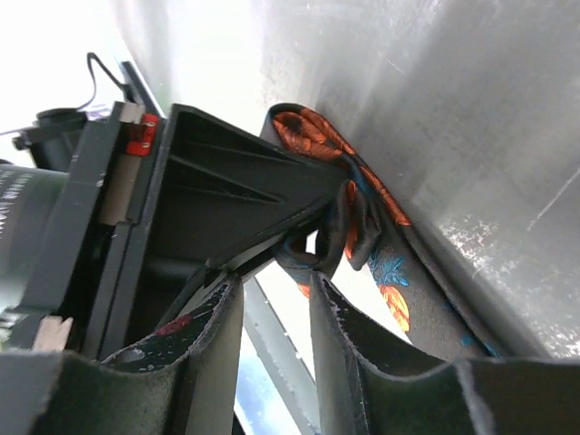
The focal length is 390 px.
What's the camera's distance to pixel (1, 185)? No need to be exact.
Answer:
120 millimetres
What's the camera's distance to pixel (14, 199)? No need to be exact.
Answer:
117 millimetres
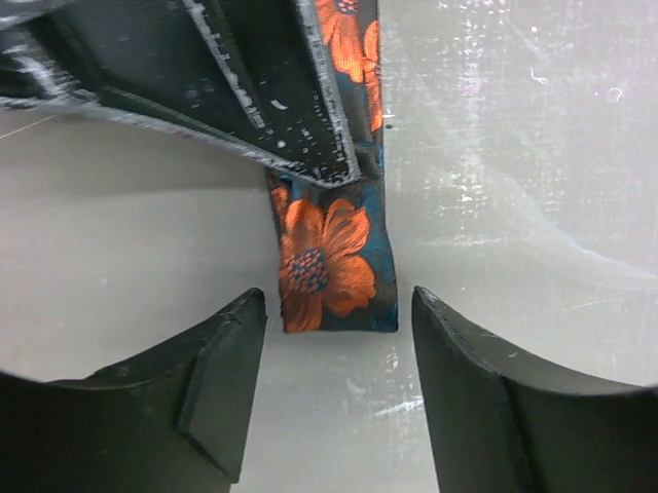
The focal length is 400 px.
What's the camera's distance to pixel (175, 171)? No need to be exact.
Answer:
155 millimetres
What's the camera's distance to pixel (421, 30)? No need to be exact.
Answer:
141 millimetres
